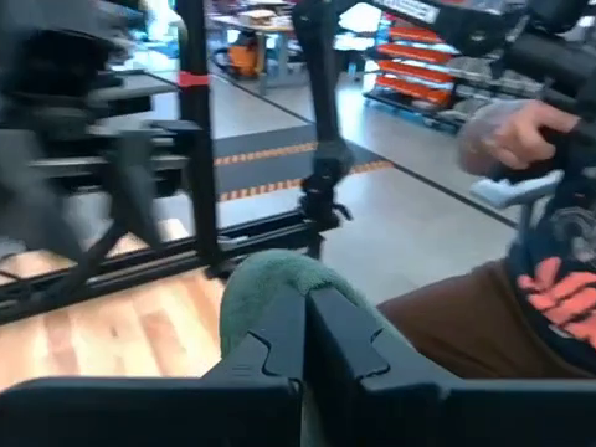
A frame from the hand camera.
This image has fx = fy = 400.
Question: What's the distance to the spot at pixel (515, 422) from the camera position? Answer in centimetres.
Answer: 3.6 centimetres

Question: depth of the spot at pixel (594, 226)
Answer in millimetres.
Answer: 668 millimetres

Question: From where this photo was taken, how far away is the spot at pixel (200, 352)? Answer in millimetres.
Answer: 531 millimetres

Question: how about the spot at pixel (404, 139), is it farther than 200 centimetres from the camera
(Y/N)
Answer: Y

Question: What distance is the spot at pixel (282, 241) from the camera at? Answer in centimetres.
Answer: 76.1 centimetres

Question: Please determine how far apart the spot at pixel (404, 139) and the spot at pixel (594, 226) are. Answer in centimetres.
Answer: 295.2 centimetres

